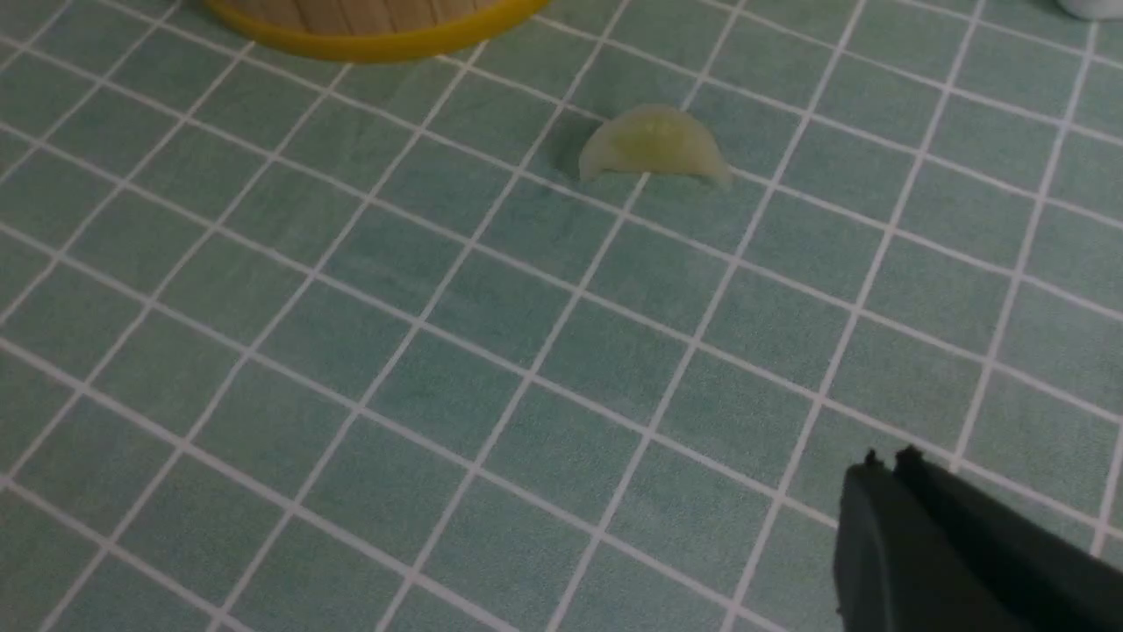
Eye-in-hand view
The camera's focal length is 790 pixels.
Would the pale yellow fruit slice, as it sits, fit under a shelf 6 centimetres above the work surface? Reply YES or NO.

YES

